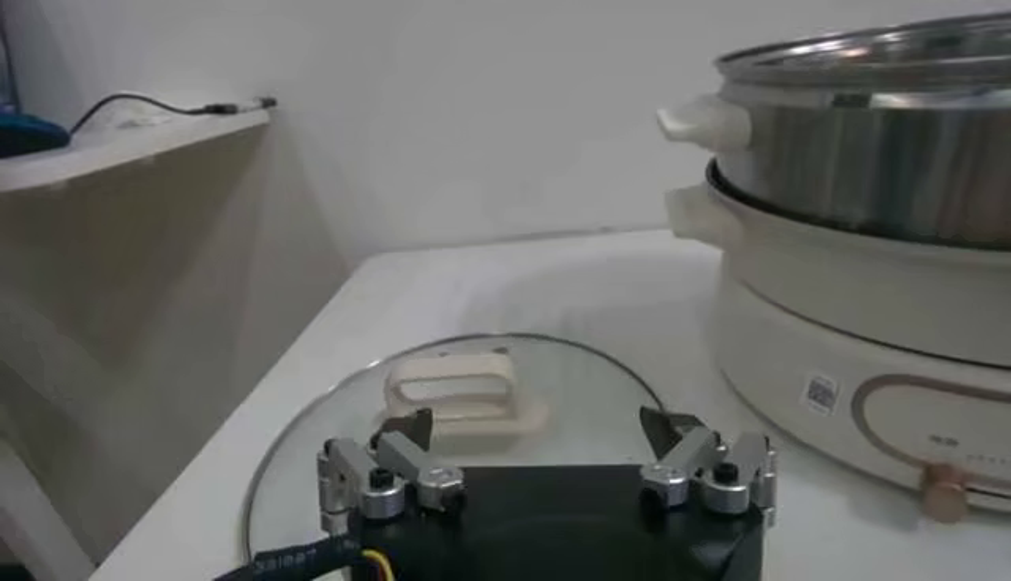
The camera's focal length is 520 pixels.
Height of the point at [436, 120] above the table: 16.6 centimetres.
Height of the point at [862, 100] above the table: 20.6 centimetres.
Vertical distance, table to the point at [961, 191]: 17.1 centimetres.
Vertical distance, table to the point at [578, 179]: 7.3 centimetres.
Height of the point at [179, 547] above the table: 0.0 centimetres.
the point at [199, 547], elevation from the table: 0.0 centimetres.
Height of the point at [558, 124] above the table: 14.4 centimetres.
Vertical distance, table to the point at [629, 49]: 21.9 centimetres.
